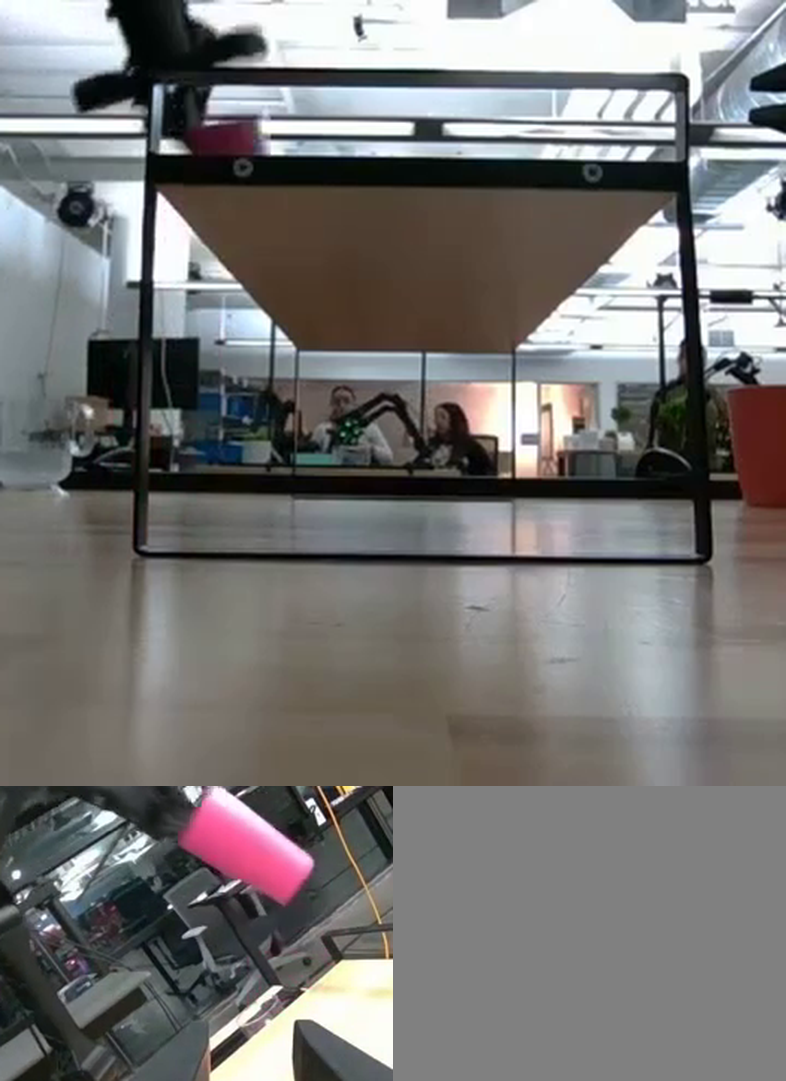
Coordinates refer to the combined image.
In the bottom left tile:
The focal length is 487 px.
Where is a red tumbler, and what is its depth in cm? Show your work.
Position in the image: (245, 843)
Edge pixels: (194, 812), (302, 884)
Apparent size = sqrt((302 - 194)^2 + (884 - 812)^2) = 130 px
Physical size: about 14.0 cm
Distance = focal length * physical size / apparent size = 487 * 14.0 / 130 = 52.4 cm
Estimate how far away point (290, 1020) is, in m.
0.443
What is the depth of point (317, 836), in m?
2.681
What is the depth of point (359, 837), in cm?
470.6
